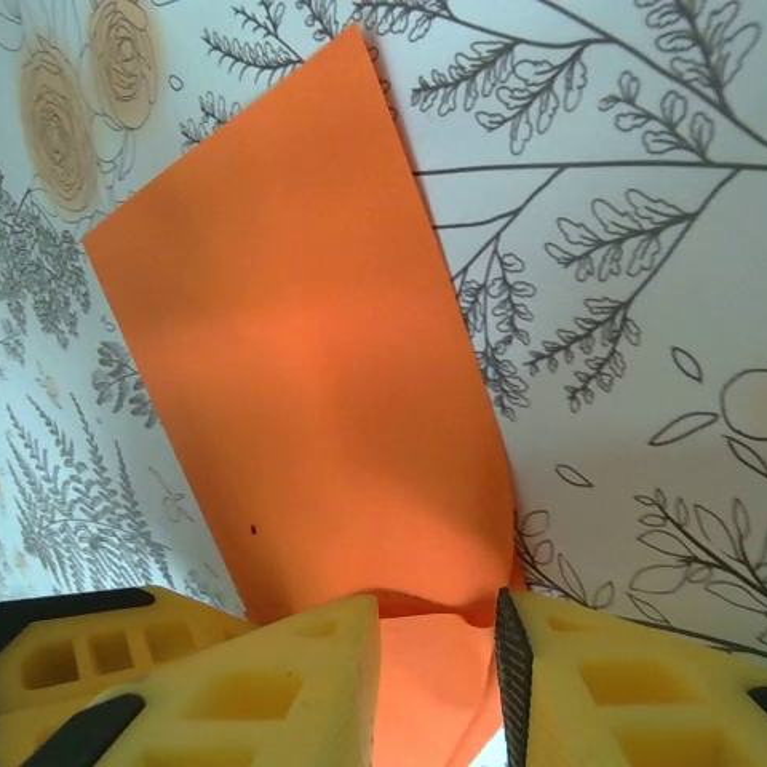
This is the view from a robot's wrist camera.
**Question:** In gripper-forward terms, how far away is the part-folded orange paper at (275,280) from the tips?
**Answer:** About 1.8 inches.

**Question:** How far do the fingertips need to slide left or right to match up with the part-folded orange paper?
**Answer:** Left 1.2 inches.

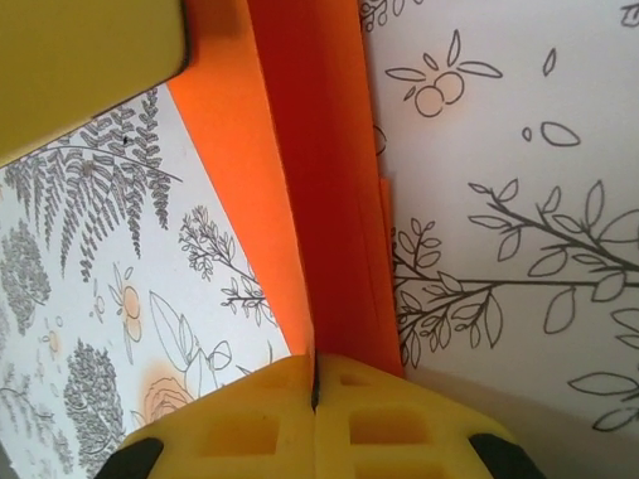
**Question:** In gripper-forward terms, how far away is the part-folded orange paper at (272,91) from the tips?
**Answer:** About 0.7 inches.

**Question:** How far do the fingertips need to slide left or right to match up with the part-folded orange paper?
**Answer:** Left 0.3 inches.

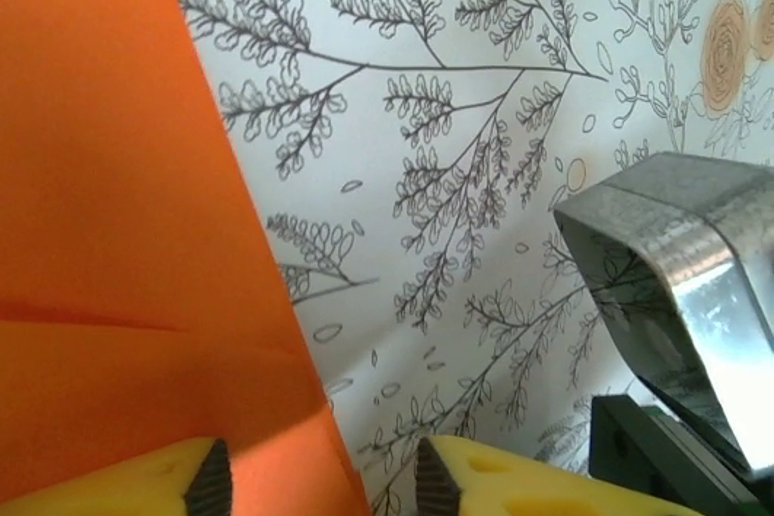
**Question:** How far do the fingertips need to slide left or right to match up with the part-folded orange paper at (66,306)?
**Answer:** Left 1.4 inches.

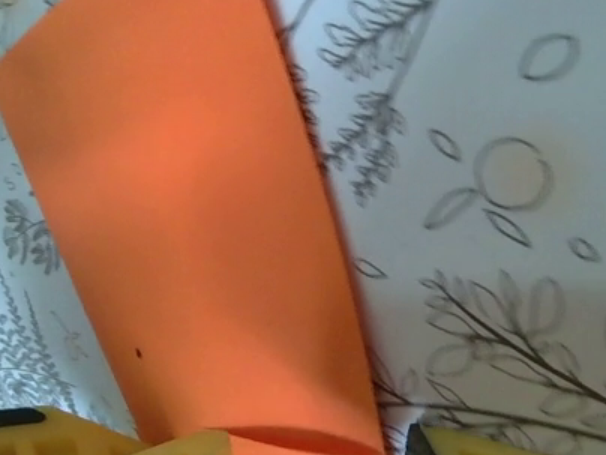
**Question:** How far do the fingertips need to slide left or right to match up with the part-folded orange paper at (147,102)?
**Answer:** Left 1.3 inches.

